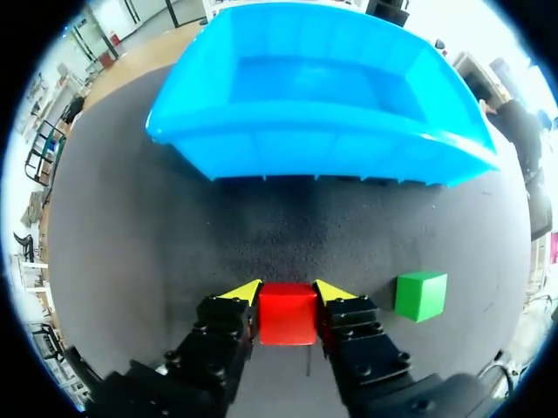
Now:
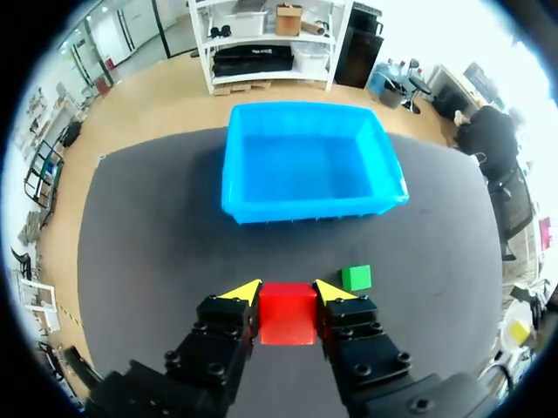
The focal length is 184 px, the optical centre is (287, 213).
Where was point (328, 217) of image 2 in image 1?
[380, 178]
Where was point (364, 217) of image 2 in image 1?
[431, 187]
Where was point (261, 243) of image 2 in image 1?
[249, 222]
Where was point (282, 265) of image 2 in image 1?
[292, 269]
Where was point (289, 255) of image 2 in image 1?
[305, 250]
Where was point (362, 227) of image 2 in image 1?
[429, 204]
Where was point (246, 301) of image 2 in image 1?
on the gripper
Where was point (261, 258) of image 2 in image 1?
[250, 252]
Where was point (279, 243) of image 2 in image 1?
[287, 223]
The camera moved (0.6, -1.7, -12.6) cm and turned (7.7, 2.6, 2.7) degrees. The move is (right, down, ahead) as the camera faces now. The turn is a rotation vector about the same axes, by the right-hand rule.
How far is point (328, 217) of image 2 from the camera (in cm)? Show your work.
Match in image 1: (380, 178)
Lens distortion: too large to triangulate
Depth ≈ 25.2 cm
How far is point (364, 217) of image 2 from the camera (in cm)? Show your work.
Match in image 1: (431, 187)
Lens distortion: too large to triangulate
Depth ≈ 26.3 cm
